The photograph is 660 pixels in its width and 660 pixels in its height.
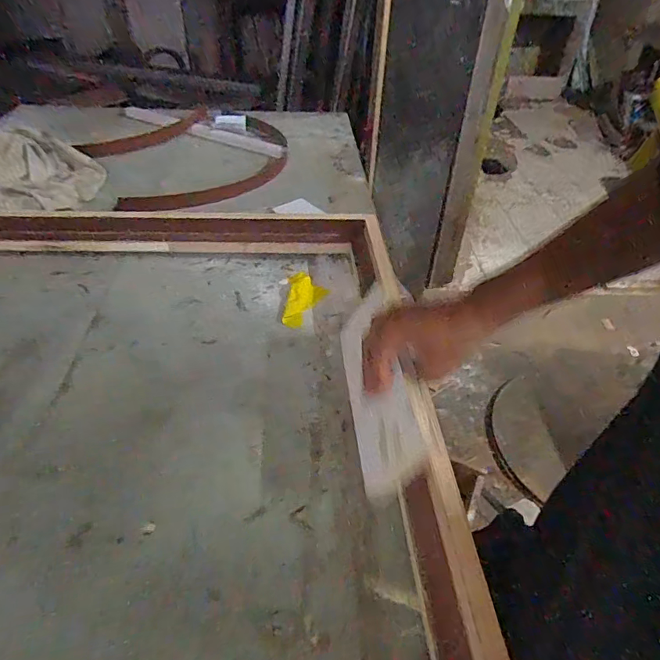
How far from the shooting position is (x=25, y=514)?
40.7 centimetres

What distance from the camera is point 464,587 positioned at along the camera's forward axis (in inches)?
13.44

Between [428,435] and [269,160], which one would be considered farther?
[269,160]

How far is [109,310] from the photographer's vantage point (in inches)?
24.79

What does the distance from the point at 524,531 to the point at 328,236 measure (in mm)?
510

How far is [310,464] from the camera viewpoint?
1.536 ft

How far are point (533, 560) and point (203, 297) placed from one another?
0.515m

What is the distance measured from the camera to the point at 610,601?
0.296 meters

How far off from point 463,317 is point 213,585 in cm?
31.8

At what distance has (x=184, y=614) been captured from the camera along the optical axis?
36.4 cm

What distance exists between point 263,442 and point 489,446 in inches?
9.00

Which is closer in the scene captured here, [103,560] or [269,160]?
[103,560]

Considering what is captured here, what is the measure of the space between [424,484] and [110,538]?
279 mm

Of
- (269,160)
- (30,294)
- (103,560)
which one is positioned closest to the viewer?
(103,560)

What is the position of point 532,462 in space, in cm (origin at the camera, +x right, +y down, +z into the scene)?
(16.1, 10.5, 36.4)

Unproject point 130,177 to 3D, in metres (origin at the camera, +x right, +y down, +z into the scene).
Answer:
(-0.442, -0.338, 1.014)

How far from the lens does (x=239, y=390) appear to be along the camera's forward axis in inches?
21.12

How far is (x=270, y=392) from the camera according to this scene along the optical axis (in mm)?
537

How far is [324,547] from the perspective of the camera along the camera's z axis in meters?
0.407

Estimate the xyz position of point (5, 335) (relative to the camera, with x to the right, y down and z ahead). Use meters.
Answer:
(-0.404, 0.007, 0.571)

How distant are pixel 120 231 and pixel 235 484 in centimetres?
46.9

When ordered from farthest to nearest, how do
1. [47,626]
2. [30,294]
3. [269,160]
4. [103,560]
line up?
[269,160]
[30,294]
[103,560]
[47,626]

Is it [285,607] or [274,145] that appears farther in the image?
[274,145]
